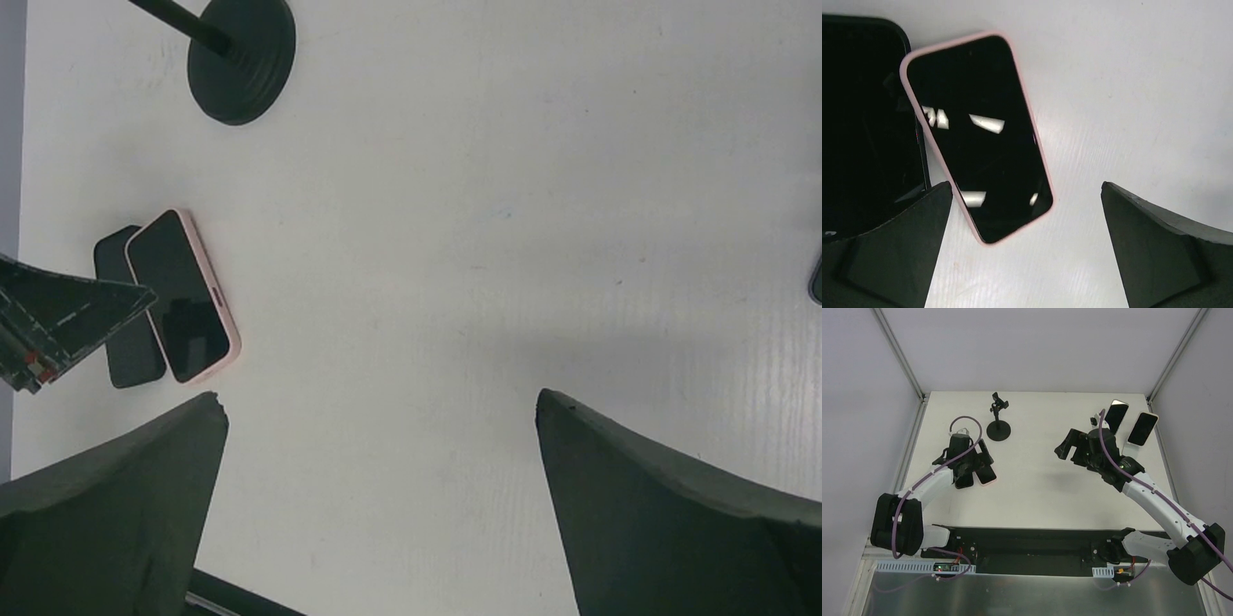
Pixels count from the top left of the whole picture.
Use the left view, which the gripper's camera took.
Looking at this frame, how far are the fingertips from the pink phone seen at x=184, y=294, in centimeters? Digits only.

36.8

